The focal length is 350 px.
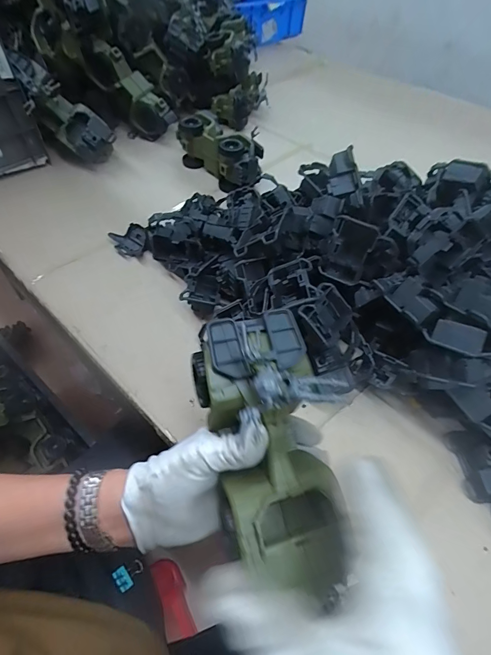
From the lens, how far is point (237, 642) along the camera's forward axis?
0.150 m

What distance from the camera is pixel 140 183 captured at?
2.325ft

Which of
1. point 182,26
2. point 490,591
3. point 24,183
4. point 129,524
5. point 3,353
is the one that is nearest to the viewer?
point 129,524

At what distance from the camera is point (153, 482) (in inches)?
9.97

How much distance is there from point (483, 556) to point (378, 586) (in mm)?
224

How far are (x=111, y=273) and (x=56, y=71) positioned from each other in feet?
1.353

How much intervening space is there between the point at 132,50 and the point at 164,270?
57.4 centimetres

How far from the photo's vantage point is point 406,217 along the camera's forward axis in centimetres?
39.0

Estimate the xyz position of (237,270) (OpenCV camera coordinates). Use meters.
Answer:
(-0.010, -0.065, 0.406)

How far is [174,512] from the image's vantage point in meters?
0.257

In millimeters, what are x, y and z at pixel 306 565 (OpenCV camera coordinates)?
(38, 149, 222)

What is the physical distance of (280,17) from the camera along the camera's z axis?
123.7 cm

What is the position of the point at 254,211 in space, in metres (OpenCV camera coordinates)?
(0.012, -0.159, 0.485)

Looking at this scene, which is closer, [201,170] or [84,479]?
[84,479]

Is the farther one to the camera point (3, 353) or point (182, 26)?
point (3, 353)

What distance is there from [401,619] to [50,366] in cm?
124.0

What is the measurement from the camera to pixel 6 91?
55.8 centimetres

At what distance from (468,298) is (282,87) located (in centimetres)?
93.1

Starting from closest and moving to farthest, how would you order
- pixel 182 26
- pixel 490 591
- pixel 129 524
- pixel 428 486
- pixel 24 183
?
pixel 129 524 < pixel 490 591 < pixel 428 486 < pixel 24 183 < pixel 182 26

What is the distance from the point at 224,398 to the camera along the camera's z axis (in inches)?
9.51

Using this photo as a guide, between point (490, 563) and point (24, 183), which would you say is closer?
point (490, 563)

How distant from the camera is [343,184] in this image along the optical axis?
0.401 metres

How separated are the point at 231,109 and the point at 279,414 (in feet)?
2.547
